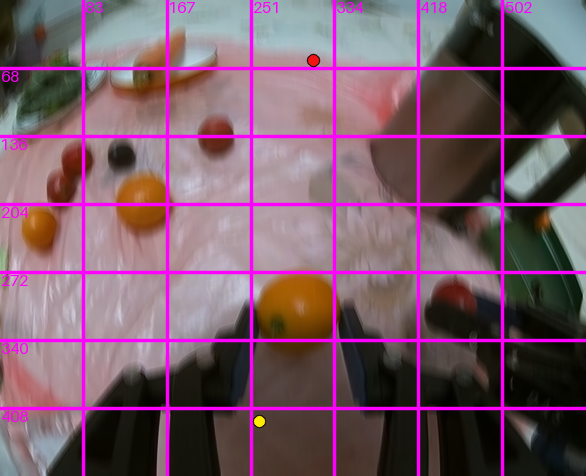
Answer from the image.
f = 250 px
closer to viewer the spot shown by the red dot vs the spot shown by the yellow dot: the spot shown by the yellow dot
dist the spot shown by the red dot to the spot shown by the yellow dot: 47.1 centimetres
